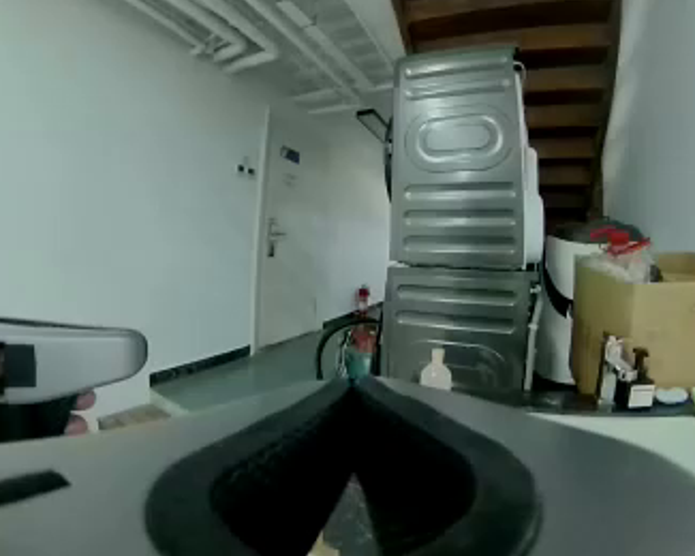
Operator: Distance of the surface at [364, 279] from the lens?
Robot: 4.40 meters.
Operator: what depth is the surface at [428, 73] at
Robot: 1.06 meters.
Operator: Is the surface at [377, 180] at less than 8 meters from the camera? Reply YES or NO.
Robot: YES.
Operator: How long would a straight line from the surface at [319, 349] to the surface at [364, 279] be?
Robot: 2.37 meters.
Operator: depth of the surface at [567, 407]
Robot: 0.66 meters.
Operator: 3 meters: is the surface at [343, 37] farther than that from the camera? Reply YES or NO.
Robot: NO.
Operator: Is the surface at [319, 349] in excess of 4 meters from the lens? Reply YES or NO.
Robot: NO.
